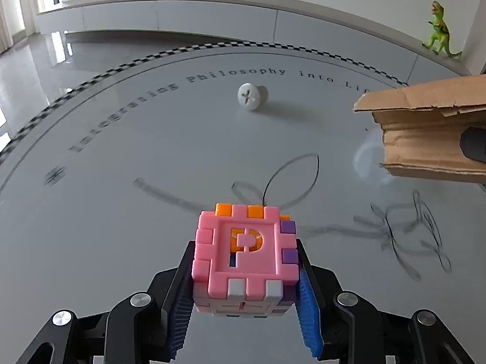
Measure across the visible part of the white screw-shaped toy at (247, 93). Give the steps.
Actual span ≈ 3.3 cm
Edge pixels: (240, 86), (259, 106)
Span in pixels = √((259 - 240)² + (106 - 86)²) = 28 px
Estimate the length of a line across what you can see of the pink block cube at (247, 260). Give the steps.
Actual span ≈ 3.6 cm
Edge pixels: (193, 257), (298, 264)
Span in pixels = √((298 - 193)² + (264 - 257)²) = 105 px
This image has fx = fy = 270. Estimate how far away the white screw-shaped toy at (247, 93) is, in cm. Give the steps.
Distance = focal length × actual span / span in pixels = 270 × 3.3 / 28 = 31.8 cm
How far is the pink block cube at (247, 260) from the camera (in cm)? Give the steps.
Distance = focal length × actual span / span in pixels = 270 × 3.6 / 105 = 9.3 cm
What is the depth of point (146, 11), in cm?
117.4
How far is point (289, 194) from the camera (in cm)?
23.7
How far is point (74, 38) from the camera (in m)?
1.696
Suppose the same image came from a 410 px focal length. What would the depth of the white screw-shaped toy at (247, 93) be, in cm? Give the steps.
Distance = focal length × actual span / span in pixels = 410 × 3.3 / 28 = 48.3 cm
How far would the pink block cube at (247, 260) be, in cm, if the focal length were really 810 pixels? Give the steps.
Distance = focal length × actual span / span in pixels = 810 × 3.6 / 105 = 27.8 cm
